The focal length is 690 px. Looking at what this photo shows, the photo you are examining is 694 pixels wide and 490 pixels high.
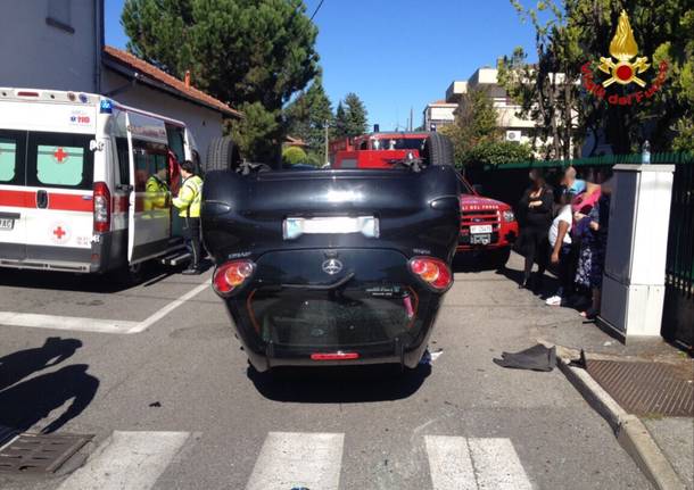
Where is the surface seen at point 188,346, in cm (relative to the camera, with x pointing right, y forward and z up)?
(-160, 694, -102)

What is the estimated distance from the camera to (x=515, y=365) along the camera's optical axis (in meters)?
6.30

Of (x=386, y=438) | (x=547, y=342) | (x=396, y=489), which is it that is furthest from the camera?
(x=547, y=342)

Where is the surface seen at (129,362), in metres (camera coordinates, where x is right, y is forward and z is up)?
(-2.02, 6.36, -1.08)

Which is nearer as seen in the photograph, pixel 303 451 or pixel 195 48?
pixel 303 451

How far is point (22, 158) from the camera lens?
889 centimetres

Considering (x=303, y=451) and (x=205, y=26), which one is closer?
(x=303, y=451)

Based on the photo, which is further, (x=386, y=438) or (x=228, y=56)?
(x=228, y=56)

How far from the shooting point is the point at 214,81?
92.7 feet

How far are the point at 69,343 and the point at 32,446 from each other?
267cm

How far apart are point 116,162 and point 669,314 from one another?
684 cm

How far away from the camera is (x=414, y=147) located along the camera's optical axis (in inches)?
661

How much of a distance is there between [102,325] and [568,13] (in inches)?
542

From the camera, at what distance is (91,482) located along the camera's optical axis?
390 centimetres

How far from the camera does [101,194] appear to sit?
8.74m

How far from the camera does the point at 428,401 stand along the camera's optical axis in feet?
17.5

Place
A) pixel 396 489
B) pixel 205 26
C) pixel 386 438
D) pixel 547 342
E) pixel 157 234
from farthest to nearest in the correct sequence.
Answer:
pixel 205 26
pixel 157 234
pixel 547 342
pixel 386 438
pixel 396 489

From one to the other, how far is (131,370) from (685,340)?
5179mm

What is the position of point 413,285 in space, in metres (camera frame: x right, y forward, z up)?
(0.45, 4.66, -0.28)

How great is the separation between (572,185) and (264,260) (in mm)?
6089

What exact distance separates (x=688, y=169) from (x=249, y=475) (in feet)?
16.7

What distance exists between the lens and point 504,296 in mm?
9789

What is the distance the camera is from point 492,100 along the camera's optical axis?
1442 inches
